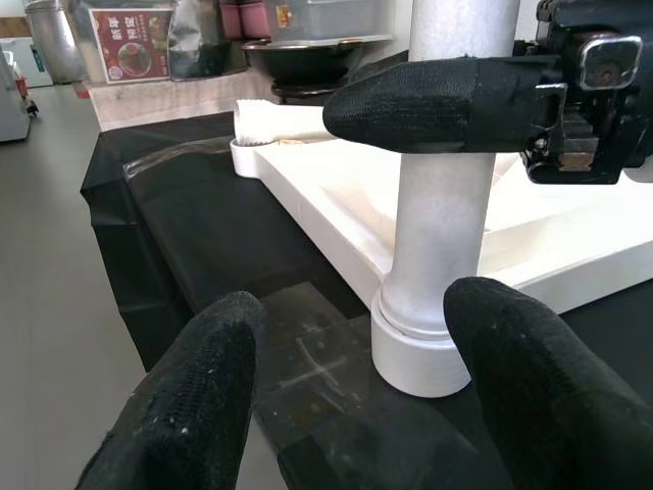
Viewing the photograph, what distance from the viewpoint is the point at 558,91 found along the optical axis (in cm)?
11.2

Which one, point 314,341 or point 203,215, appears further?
point 203,215

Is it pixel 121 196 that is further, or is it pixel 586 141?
pixel 121 196

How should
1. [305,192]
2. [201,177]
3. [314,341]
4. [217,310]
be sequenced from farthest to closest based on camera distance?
[201,177]
[305,192]
[314,341]
[217,310]

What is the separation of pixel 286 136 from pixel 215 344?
39.7 centimetres

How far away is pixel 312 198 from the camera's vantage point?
0.981 ft

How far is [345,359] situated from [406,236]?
85mm

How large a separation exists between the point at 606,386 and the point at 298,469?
5.75 inches

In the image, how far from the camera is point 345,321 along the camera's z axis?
248 mm

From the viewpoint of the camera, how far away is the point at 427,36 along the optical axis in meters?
0.126

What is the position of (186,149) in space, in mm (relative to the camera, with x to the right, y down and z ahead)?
(-176, -119, 505)

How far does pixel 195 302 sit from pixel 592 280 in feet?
0.784

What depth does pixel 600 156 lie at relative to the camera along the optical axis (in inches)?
4.78

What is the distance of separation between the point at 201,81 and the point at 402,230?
1208mm

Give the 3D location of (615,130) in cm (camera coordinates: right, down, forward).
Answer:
(8.1, -3.3, 11.6)

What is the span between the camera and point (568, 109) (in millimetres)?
120

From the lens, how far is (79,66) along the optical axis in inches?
47.18

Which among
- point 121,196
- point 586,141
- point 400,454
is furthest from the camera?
point 121,196

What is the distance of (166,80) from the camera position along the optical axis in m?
1.173

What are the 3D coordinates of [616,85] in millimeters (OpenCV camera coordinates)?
(75, -42, 108)

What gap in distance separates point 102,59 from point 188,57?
22.1 centimetres

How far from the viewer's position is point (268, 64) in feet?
3.504

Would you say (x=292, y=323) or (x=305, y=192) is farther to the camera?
(x=305, y=192)
